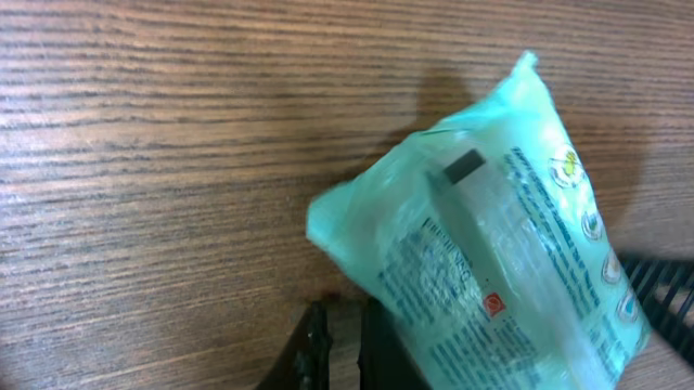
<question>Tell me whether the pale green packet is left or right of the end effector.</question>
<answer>The pale green packet? right.</answer>
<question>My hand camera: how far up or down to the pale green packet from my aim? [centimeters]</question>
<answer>Roughly 2.5 cm up.</answer>
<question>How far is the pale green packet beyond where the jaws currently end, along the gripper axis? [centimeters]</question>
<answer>That'd be 0.7 cm.</answer>
